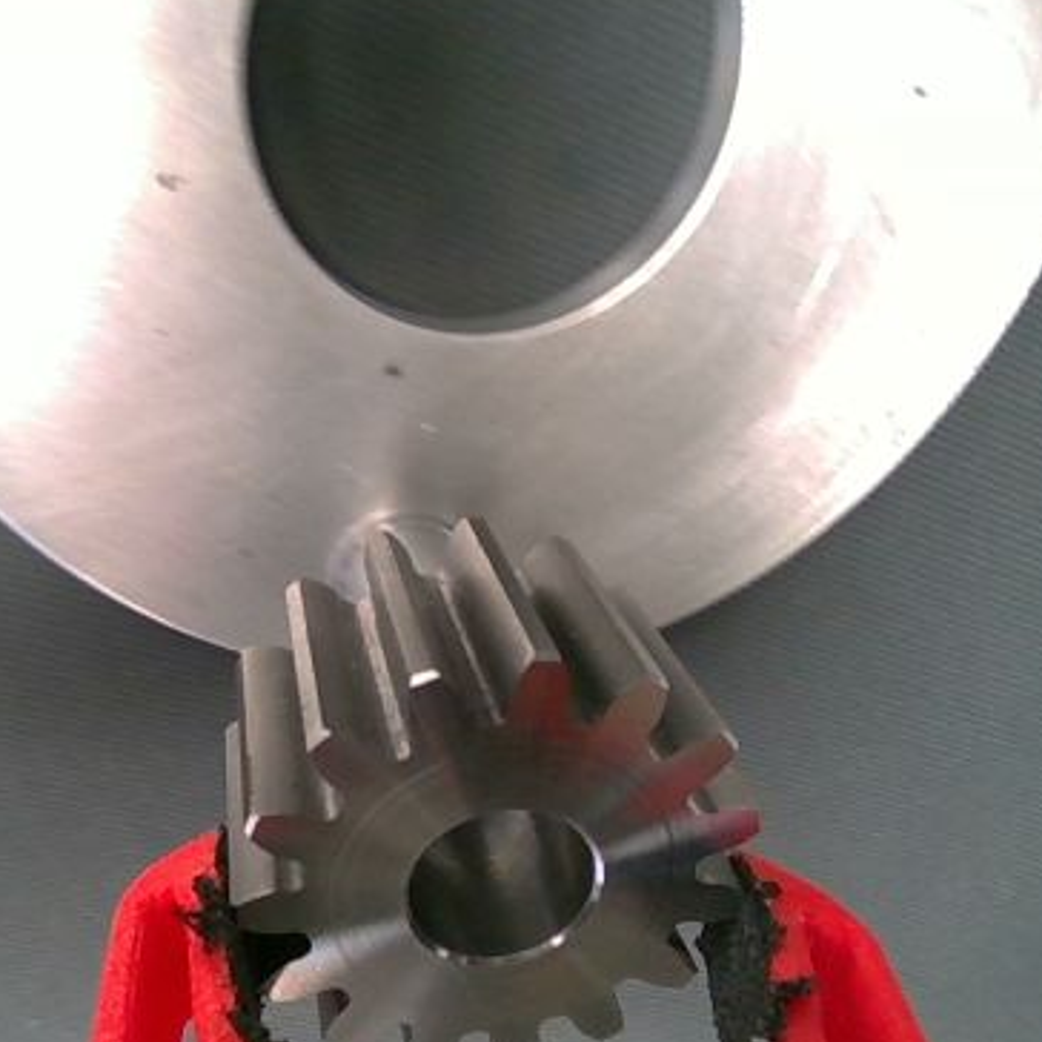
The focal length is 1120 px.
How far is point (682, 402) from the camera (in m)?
0.125
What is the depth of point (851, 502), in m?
0.135
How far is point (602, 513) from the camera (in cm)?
13.0
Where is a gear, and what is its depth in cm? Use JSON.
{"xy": [488, 791], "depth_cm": 8.3}
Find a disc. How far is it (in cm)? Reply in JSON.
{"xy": [55, 253], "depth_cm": 10.6}
